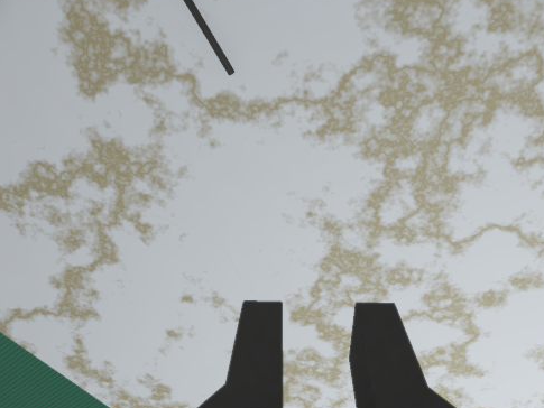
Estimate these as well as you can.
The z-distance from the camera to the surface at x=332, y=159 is 333 mm.
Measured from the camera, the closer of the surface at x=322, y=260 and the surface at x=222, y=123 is the surface at x=222, y=123.
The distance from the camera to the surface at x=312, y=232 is 365 mm.
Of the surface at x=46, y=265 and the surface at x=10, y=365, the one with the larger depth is the surface at x=10, y=365.
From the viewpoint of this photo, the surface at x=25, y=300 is 413 mm away.
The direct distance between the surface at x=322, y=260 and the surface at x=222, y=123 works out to 130 mm.
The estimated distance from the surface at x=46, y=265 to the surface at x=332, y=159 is 238 mm.
